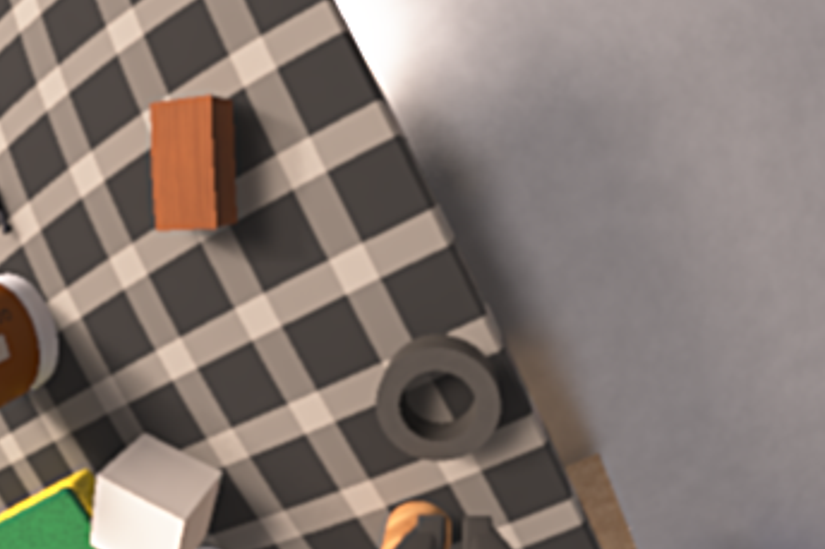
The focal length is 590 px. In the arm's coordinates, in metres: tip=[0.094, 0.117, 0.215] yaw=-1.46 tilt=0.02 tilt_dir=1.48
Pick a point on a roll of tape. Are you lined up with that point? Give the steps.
Roll of tape: at (437, 432)
Going straight down, the gripper lands at: (466, 336)
Error right in the picture ≈ -0.011 m
Error up in the picture ≈ -0.041 m
Picture right, in the arm's axes = (cos(yaw), sin(yaw)) = (cos(-1.46), sin(-1.46)) = (0.111, -0.994)
Picture up, in the arm's axes = (-sin(yaw), cos(yaw)) = (0.994, 0.111)
Move = error right · picture right + error up · picture up = -0.011 · (0.111, -0.994) + (-0.041) · (0.994, 0.111) = (-0.042, 0.006) m
New position = tip + move = (0.094, 0.117) + (-0.042, 0.006) = (0.052, 0.123) m
Distance to move = √((-0.042)² + 0.006²) = 0.042 m
Lined up (within 0.02 m)? 0.042 ≥ 0.02, so no
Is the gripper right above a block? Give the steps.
Block: at (193, 164)
Going straight down, the gripper lands at: (466, 336)
Error right in the picture ≈ -0.110 m
Error up in the picture ≈ 0.074 m
Picture right, in the arm's axes = (cos(yaw), sin(yaw)) = (cos(-1.46), sin(-1.46)) = (0.111, -0.994)
Picture up, in the arm's axes = (-sin(yaw), cos(yaw)) = (0.994, 0.111)
Move = error right · picture right + error up · picture up = -0.110 · (0.111, -0.994) + 0.074 · (0.994, 0.111) = (0.061, 0.118) m
New position = tip + move = (0.094, 0.117) + (0.061, 0.118) = (0.155, 0.235) m
Distance to move = √(0.061² + 0.118²) = 0.133 m
Lined up (within 0.02 m)? 0.133 ≥ 0.02, so no
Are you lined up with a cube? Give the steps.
Cube: at (154, 507)
Going straight down, the gripper lands at: (466, 336)
Error right in the picture ≈ -0.134 m
Error up in the picture ≈ -0.072 m
Picture right, in the arm's axes = (cos(yaw), sin(yaw)) = (cos(-1.46), sin(-1.46)) = (0.111, -0.994)
Picture up, in the arm's axes = (-sin(yaw), cos(yaw)) = (0.994, 0.111)
Move = error right · picture right + error up · picture up = -0.134 · (0.111, -0.994) + (-0.072) · (0.994, 0.111) = (-0.086, 0.125) m
New position = tip + move = (0.094, 0.117) + (-0.086, 0.125) = (0.008, 0.242) m
Distance to move = √((-0.086)² + 0.125²) = 0.152 m
Lined up (within 0.02 m)? 0.152 ≥ 0.02, so no
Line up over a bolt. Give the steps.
Bolt: at (1, 212)
Going straight down, the gripper lands at: (466, 336)
Error right in the picture ≈ -0.241 m
Error up in the picture ≈ 0.056 m
Picture right, in the arm's axes = (cos(yaw), sin(yaw)) = (cos(-1.46), sin(-1.46)) = (0.111, -0.994)
Picture up, in the arm's axes = (-sin(yaw), cos(yaw)) = (0.994, 0.111)
Move = error right · picture right + error up · picture up = -0.241 · (0.111, -0.994) + 0.056 · (0.994, 0.111) = (0.029, 0.246) m
New position = tip + move = (0.094, 0.117) + (0.029, 0.246) = (0.123, 0.363) m
Distance to move = √(0.029² + 0.246²) = 0.248 m
Lined up to begin with (within 0.02 m)? 0.248 ≥ 0.02, so no
